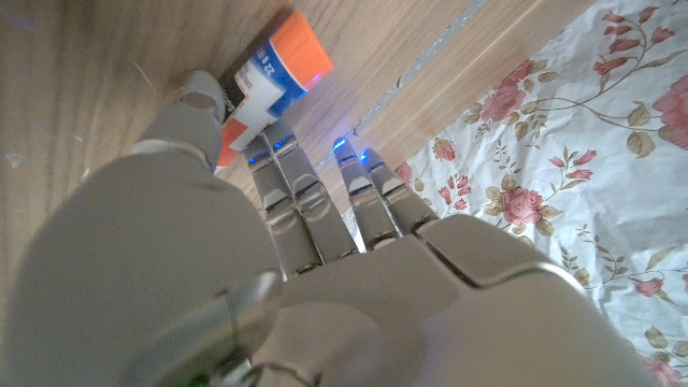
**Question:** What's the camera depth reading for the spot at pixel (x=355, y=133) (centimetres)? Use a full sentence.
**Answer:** In this image, the depth of the spot at pixel (x=355, y=133) is roughly 25.2 cm.

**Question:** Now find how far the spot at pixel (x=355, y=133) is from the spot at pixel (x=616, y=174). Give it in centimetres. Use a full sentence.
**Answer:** The spot at pixel (x=616, y=174) and the spot at pixel (x=355, y=133) are 34.7 cm apart.

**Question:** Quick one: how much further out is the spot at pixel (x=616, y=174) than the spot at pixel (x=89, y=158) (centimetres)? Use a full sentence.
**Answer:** The offset in depth of the spot at pixel (x=616, y=174) relative to the spot at pixel (x=89, y=158) is 19.1 cm.

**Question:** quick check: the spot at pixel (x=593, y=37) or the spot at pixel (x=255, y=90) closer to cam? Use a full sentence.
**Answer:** Depth-wise, of the spot at pixel (x=593, y=37) and the spot at pixel (x=255, y=90), the nearer is the spot at pixel (x=255, y=90).

